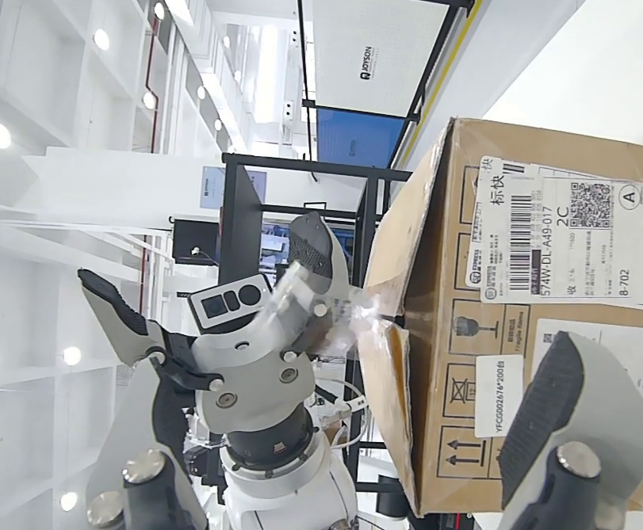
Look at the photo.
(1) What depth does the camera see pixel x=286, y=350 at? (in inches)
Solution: It's about 9.3 inches away.
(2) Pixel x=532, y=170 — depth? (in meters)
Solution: Roughly 0.219 meters from the viewpoint.
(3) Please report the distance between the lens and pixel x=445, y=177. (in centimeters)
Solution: 22.5 centimeters from the camera.
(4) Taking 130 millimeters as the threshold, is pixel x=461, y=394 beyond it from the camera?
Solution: Yes
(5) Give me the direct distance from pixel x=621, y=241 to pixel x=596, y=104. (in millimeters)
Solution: Straight line: 180 millimeters.
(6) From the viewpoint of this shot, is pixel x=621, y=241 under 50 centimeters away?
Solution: Yes
